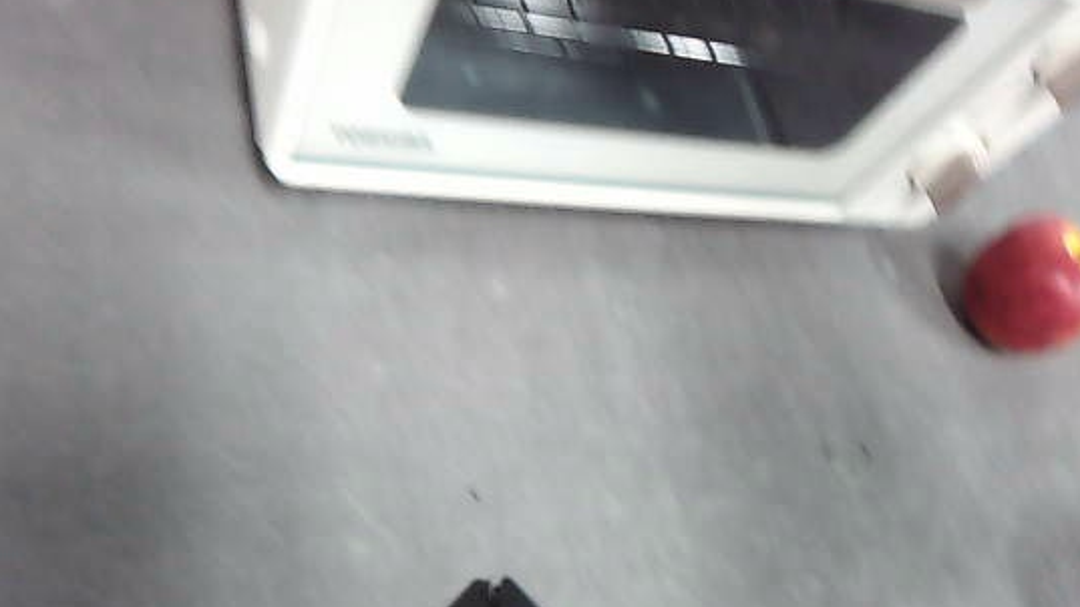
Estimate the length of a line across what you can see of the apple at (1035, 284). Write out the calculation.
Real size ≈ 7.0 cm
Endpoints: (1001, 233), (1072, 340)
Apparent size = √((1072 − 1001)² + (340 − 233)²) = 128 px
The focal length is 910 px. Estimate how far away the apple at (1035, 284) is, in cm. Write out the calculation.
Depth = focal length × real size / apparent size = 910 × 7.0 / 128 = 49.8 cm
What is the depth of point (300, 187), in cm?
40.9
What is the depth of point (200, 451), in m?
0.340
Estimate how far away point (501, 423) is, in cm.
39.4
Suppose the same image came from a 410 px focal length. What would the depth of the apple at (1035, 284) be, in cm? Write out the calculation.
Depth = focal length × real size / apparent size = 410 × 7.0 / 128 = 22.4 cm
